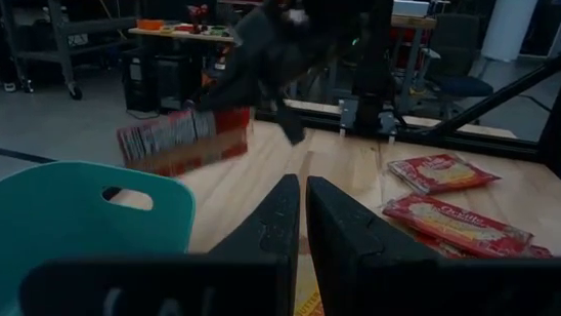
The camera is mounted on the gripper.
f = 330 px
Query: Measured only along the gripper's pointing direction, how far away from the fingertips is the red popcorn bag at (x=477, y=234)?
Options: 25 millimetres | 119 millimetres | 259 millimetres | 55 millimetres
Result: 259 millimetres
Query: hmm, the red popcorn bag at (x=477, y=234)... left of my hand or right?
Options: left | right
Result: right
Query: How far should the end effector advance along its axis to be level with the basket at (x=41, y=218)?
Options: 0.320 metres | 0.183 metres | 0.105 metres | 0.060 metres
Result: 0.183 metres
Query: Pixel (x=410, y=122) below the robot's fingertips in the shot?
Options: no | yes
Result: no
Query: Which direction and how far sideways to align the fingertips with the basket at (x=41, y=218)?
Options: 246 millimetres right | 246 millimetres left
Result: 246 millimetres left
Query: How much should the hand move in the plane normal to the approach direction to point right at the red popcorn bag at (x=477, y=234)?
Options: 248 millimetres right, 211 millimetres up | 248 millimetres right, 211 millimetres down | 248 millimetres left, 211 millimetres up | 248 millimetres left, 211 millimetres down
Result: 248 millimetres right, 211 millimetres down
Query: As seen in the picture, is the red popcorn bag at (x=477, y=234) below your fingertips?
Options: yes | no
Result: yes
